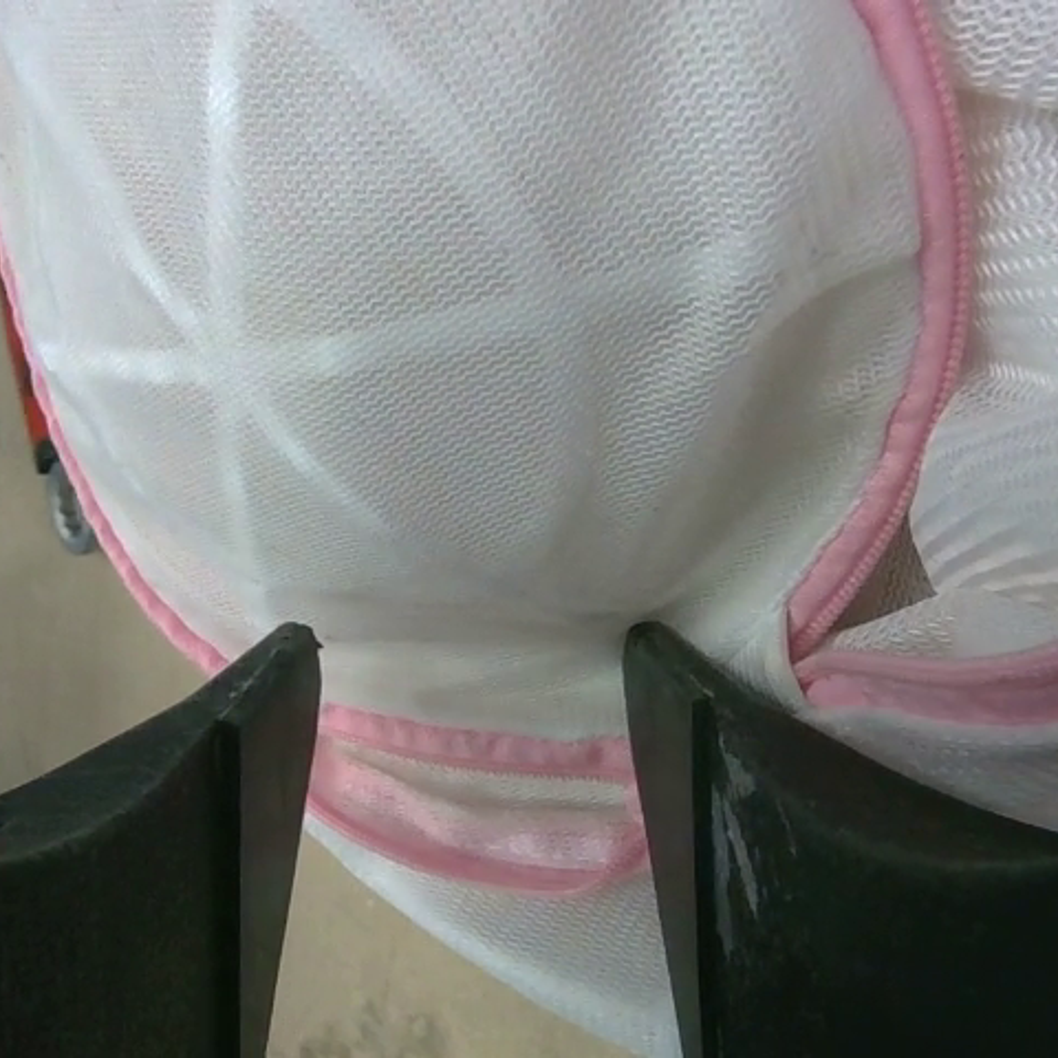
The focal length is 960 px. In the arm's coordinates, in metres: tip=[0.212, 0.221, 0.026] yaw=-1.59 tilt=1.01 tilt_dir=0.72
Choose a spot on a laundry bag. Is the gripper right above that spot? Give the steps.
Laundry bag: pixel (818, 329)
Spot straight below the gripper: (472, 642)
Gap right in the image ≈ 0.052 m
Gap up in the image ≈ 0.048 m
Image right, in the arm's axes = (cos(yaw), sin(yaw)) = (cos(-1.59), sin(-1.59)) = (-0.019, -1.000)
Image up, in the arm's axes = (-sin(yaw), cos(yaw)) = (1.000, -0.019)
Move = gap right × image right + gap up × image up = 0.052 × (-0.019, -1.000) + 0.048 × (1.000, -0.019) = (0.047, -0.053) m
Target = tip + move = (0.212, 0.221) + (0.047, -0.053) = (0.259, 0.168) m
Distance to move = √(0.047² + (-0.053)²) = 0.071 m
Lined up (within 0.02 m)? 0.071 ≥ 0.02, so no
